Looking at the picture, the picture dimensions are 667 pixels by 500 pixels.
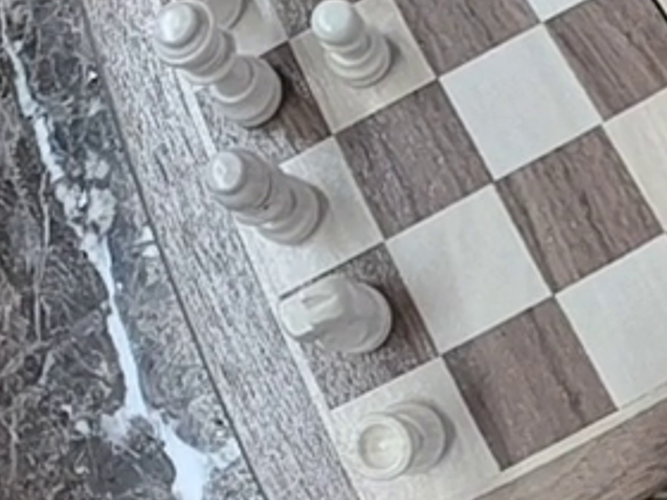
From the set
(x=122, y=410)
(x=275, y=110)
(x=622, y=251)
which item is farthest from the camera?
(x=122, y=410)

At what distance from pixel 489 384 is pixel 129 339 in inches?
4.38

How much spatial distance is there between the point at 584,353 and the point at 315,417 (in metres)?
0.065

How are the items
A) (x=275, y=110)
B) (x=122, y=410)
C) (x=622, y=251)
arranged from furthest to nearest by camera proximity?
1. (x=122, y=410)
2. (x=275, y=110)
3. (x=622, y=251)

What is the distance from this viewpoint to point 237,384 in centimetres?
20.2

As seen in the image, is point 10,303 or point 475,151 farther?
point 10,303

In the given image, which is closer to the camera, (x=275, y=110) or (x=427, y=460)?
(x=427, y=460)

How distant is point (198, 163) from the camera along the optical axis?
0.215 meters

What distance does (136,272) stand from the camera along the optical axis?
0.795 ft

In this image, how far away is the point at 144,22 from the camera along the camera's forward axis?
8.98 inches

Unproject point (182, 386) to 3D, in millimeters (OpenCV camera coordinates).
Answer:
(-44, 39, 232)

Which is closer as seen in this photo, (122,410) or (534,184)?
(534,184)

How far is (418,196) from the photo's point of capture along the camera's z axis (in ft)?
0.643

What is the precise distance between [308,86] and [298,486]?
0.329ft

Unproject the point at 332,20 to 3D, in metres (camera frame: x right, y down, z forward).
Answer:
(-0.001, -0.052, 0.181)

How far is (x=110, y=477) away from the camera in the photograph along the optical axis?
0.235 m

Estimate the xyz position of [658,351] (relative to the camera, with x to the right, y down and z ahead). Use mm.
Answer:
(73, 24, 174)

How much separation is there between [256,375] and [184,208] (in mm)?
48

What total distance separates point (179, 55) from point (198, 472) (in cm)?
11.9

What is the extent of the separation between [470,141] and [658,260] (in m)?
0.053

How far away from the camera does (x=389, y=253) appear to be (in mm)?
196

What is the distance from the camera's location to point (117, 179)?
0.249m

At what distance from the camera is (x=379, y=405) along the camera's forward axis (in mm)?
191
